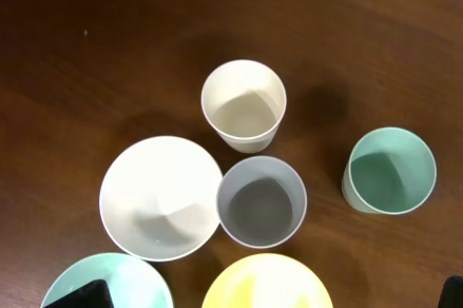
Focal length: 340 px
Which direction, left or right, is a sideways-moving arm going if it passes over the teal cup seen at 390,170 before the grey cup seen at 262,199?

left

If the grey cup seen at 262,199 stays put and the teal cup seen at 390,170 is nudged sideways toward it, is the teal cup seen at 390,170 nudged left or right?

left

